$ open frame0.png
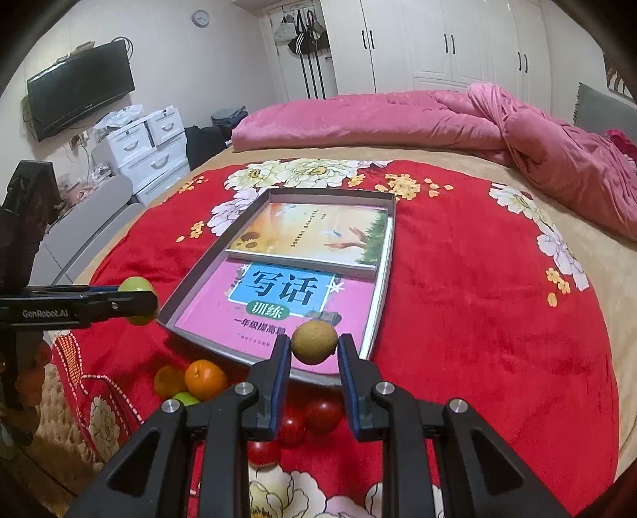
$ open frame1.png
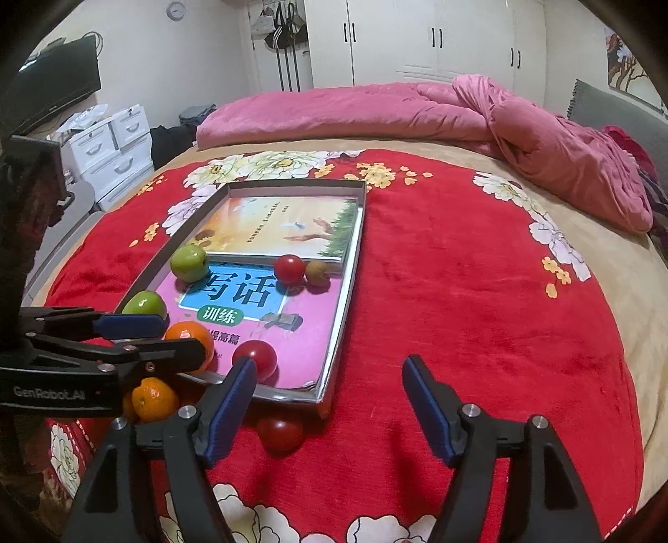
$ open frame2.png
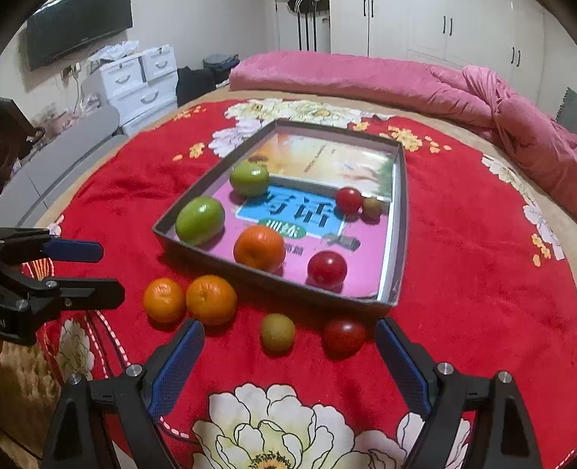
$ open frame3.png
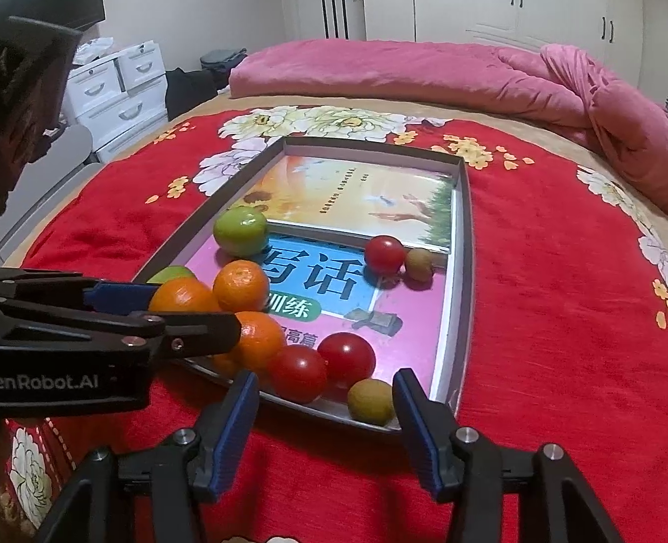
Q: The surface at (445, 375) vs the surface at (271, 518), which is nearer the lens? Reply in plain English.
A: The nearer to the camera, of the surface at (445, 375) and the surface at (271, 518), is the surface at (271, 518).
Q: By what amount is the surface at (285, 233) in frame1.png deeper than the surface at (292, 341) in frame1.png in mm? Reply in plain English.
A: Relative to the surface at (292, 341) in frame1.png, the surface at (285, 233) in frame1.png is further back by 86 mm.
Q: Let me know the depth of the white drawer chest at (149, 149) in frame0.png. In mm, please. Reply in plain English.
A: By my estimate, the white drawer chest at (149, 149) in frame0.png is 1069 mm from the camera.
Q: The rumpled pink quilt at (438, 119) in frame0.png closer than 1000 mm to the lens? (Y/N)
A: Y
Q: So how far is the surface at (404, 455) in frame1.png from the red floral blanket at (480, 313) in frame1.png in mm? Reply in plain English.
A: The distance of the surface at (404, 455) in frame1.png from the red floral blanket at (480, 313) in frame1.png is about 140 mm.
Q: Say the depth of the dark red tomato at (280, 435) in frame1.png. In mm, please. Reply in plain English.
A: The z-distance from the camera to the dark red tomato at (280, 435) in frame1.png is 141 mm.
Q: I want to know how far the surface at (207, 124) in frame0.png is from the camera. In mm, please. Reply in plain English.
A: The distance from the camera to the surface at (207, 124) in frame0.png is 1851 mm.
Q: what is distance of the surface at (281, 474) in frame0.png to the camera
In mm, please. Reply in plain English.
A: The camera is separated from the surface at (281, 474) in frame0.png by 145 mm.
